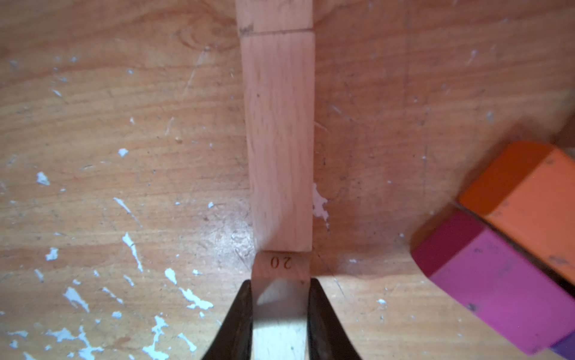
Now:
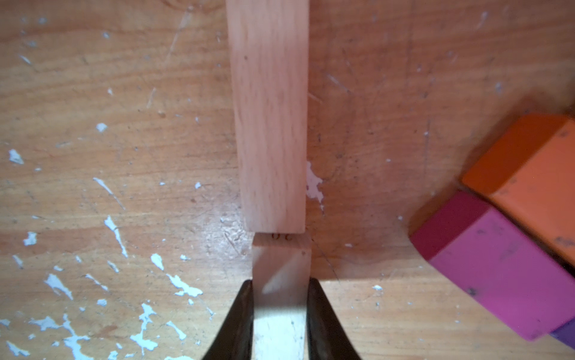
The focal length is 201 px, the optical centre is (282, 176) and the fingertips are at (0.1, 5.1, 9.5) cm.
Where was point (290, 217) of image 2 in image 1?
[298, 237]
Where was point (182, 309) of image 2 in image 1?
[193, 321]
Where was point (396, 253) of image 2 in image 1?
[398, 269]
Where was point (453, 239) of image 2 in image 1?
[452, 257]
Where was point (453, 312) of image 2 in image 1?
[456, 325]
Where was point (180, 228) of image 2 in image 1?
[193, 244]
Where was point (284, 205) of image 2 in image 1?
[292, 225]
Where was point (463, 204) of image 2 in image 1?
[460, 224]
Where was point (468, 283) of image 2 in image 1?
[467, 298]
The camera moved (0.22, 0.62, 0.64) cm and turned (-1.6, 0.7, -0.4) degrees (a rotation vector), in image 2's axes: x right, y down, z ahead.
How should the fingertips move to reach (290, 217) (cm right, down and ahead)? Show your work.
In image 1: (298, 237)
Lens distortion: small, but non-square pixels can throw off triangulation
Depth by eye ~ 7.7 cm
Right of the camera = (x - centre x) * depth / focal length = (290 - 282) * 7.7 / 201 = 0.3 cm
Down from the camera = (y - centre y) * depth / focal length = (217 - 176) * 7.7 / 201 = 1.6 cm
From the fingertips = (right, down, depth) - fingertips = (0.3, 1.6, 7.7) - (0.1, 5.1, 9.5) = (0.2, -3.5, -1.8) cm
Between the fingers? no
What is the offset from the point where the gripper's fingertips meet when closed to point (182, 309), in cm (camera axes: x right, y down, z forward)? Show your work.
In image 1: (193, 321)
Lens distortion: small
With the camera's turn undone = (193, 321) rotated by (1.6, -0.7, 0.4) degrees = (191, 313)
Parallax in x = 191 - 182 = 9 px, too small to triangulate
Depth by eye ~ 11.7 cm
Right of the camera ~ -5.8 cm
Down from the camera ~ 7.2 cm
From the fingertips = (right, down, depth) - fingertips = (-5.8, 7.2, 11.7) - (0.1, 5.1, 9.5) = (-5.9, 2.1, 2.2) cm
Between the fingers? no
